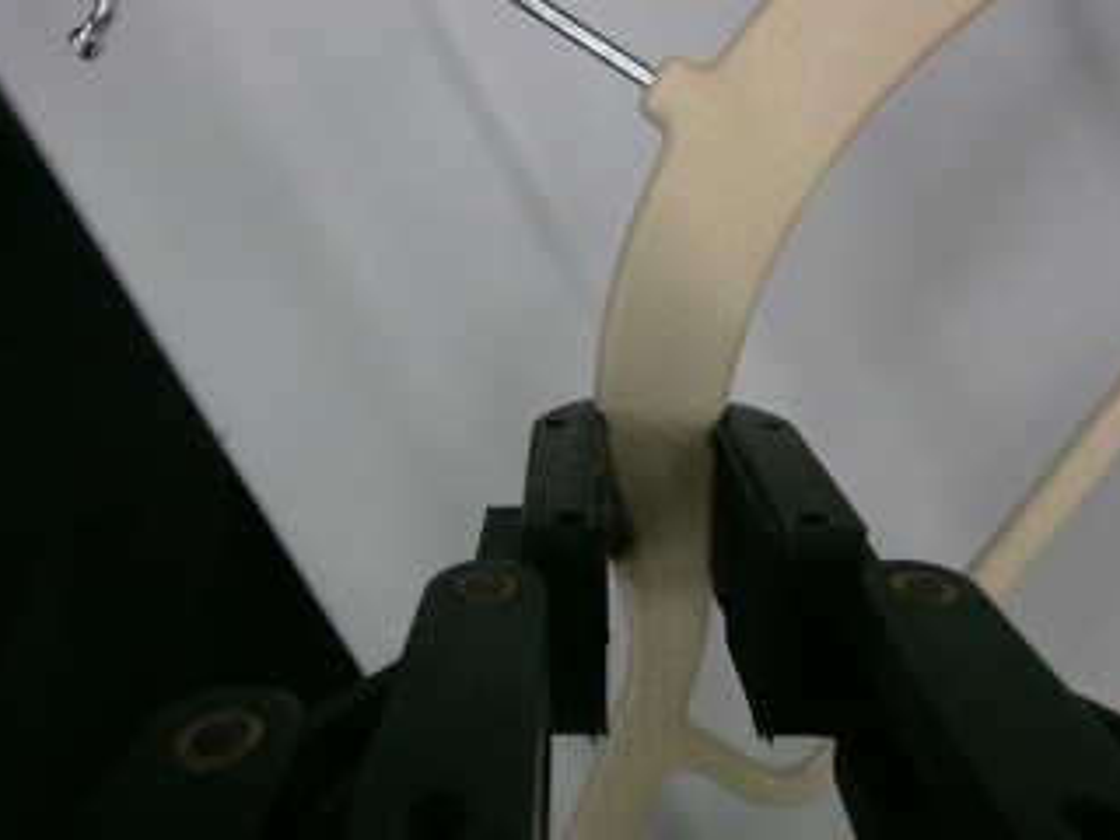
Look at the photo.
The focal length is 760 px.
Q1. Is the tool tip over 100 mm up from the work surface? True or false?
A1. false

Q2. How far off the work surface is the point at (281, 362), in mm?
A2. ~0 mm

